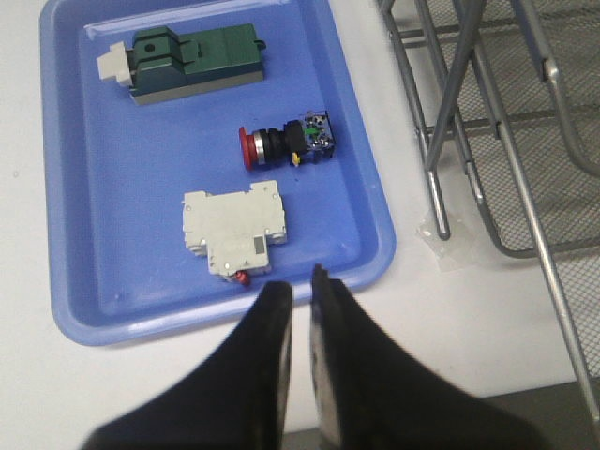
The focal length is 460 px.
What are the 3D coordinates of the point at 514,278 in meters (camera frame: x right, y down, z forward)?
(0.171, 0.060, 0.371)

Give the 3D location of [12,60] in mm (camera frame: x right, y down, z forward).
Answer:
(-276, -138, 444)

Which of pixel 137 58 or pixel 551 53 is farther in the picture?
pixel 137 58

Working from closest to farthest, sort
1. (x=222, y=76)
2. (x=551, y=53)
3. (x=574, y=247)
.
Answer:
(x=551, y=53) < (x=574, y=247) < (x=222, y=76)

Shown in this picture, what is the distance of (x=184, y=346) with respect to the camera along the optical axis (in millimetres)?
357

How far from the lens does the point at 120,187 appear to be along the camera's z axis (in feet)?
1.302

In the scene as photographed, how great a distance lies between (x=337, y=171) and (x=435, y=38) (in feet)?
0.422

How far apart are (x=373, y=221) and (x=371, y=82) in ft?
0.483

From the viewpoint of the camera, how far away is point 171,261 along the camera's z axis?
37.5 cm

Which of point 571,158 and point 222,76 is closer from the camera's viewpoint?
point 571,158

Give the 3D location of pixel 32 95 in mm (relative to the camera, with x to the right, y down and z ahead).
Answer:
(-250, -101, 431)

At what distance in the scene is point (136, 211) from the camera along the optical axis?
1.279 feet

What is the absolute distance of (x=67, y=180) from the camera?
37.7 centimetres

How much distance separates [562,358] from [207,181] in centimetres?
31.3

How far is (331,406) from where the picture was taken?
8.5cm

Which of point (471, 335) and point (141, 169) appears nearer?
point (471, 335)

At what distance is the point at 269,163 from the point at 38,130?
212 millimetres

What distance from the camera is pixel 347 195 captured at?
0.392 m

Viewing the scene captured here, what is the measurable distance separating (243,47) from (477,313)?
295 millimetres

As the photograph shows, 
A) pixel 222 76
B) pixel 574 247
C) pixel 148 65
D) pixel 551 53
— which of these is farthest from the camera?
pixel 222 76

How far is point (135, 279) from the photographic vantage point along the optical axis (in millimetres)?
371

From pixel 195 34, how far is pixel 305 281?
0.238 meters

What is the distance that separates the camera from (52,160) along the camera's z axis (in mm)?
378
